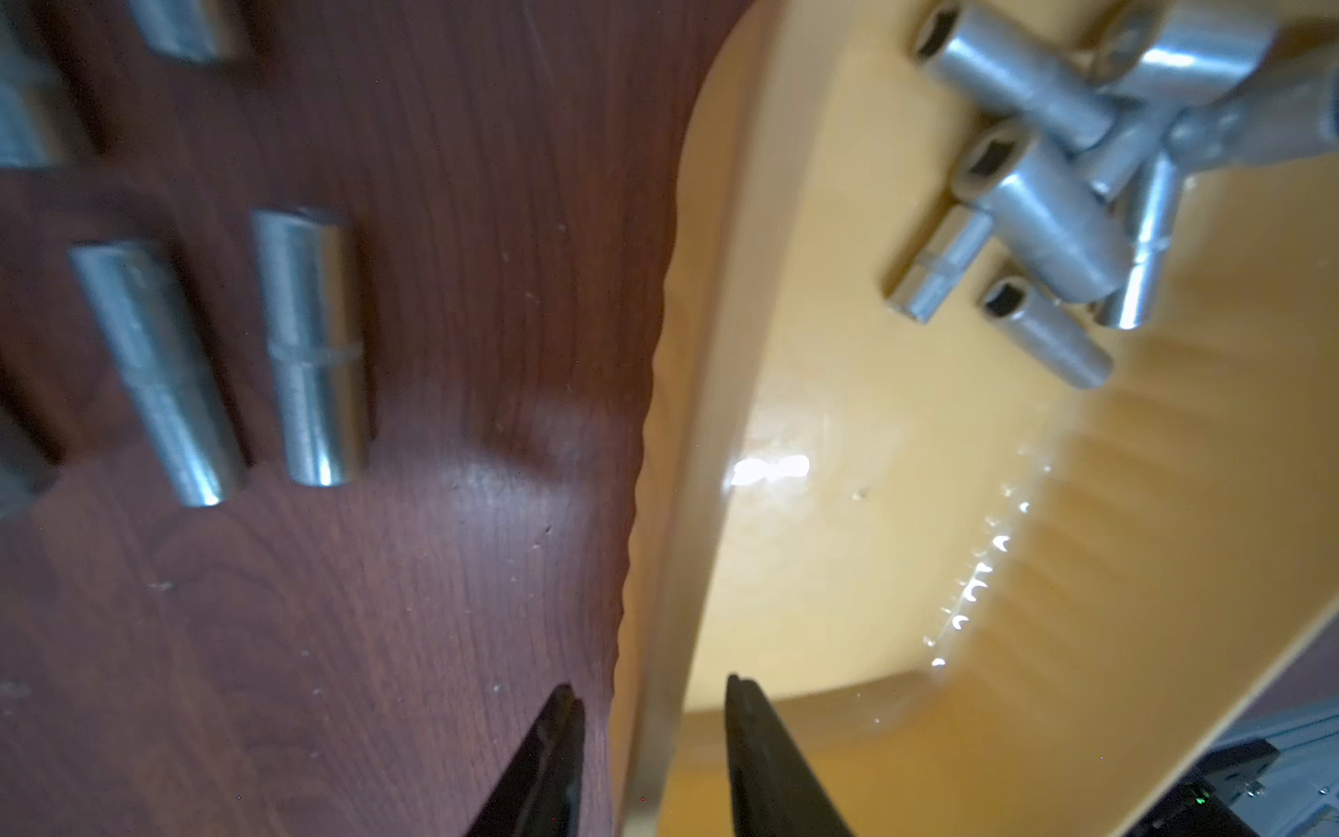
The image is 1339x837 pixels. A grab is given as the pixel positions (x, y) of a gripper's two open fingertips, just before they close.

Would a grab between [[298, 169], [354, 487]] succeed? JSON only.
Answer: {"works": true}

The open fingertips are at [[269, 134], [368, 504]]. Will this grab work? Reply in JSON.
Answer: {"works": true}

